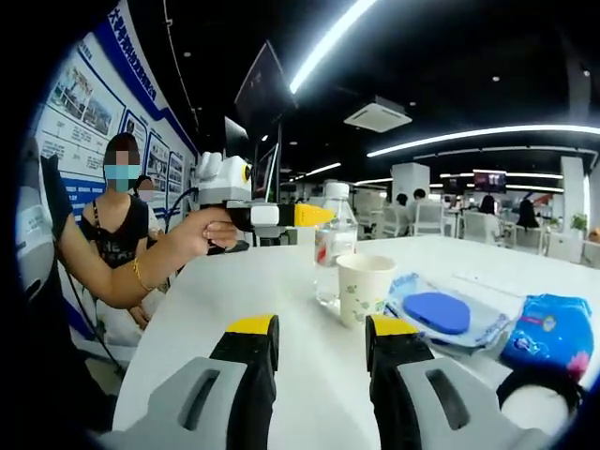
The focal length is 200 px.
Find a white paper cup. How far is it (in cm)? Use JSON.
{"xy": [366, 274], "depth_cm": 19.5}
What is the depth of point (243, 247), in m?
0.587
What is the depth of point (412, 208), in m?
3.027
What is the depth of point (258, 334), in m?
0.082
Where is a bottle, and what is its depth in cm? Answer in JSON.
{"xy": [336, 238], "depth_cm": 25.7}
